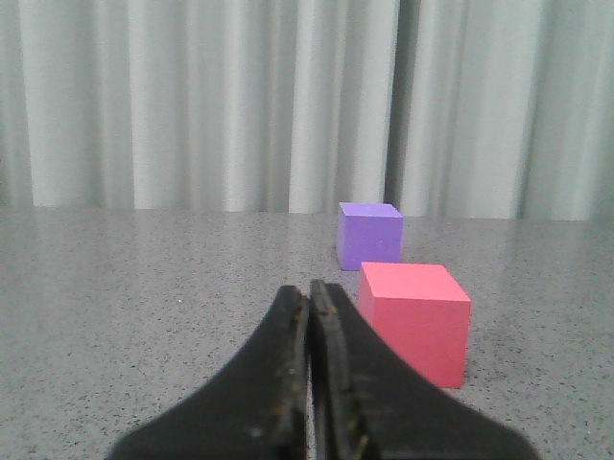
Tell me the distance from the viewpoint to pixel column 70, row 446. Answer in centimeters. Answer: Roughly 23.7 centimeters.
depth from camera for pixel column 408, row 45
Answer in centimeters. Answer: Roughly 68.9 centimeters.
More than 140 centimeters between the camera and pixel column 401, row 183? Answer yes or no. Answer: No.
